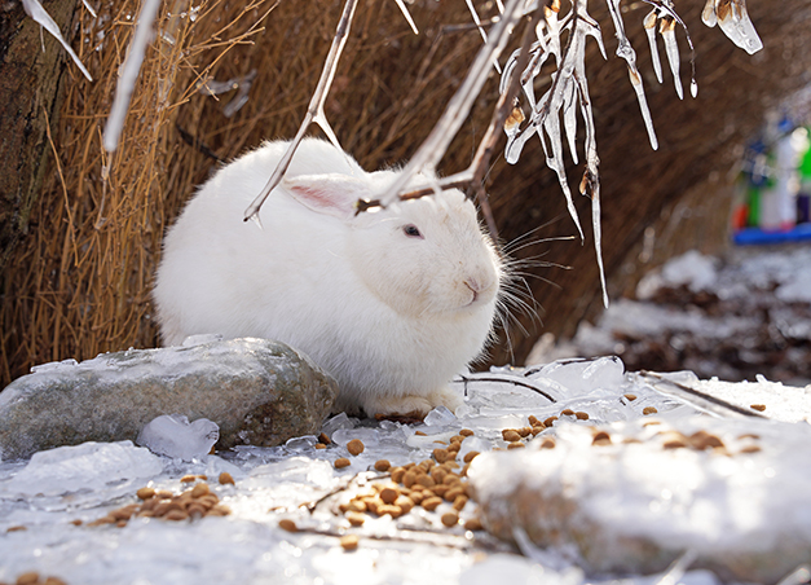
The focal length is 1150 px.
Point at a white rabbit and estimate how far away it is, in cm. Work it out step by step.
Location: (335, 276)
Opposite edges: (172, 227), (490, 322)
Apparent size = sqrt((490 - 172)^2 + (322 - 227)^2) = 332 px
Real size: about 31.7 cm
Distance = focal length * real size / apparent size = 1150 * 31.7 / 332 = 109.8 cm
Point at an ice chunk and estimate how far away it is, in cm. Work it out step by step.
Location: (179, 436)
Opposite edges: (139, 436), (219, 438)
Apparent size = sqrt((219 - 139)^2 + (438 - 436)^2) = 80 px
Real size: about 6.6 cm
Distance = focal length * real size / apparent size = 1150 * 6.6 / 80 = 94.9 cm
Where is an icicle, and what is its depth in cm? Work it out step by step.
Location: (671, 52)
Opposite edges: (665, 18), (681, 99)
Apparent size = sqrt((681 - 665)^2 + (99 - 18)^2) = 83 px
Real size: about 6.6 cm
Distance = focal length * real size / apparent size = 1150 * 6.6 / 83 = 91.4 cm
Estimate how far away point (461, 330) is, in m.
1.102
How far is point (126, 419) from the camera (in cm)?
96.0
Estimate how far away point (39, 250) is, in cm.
123.3
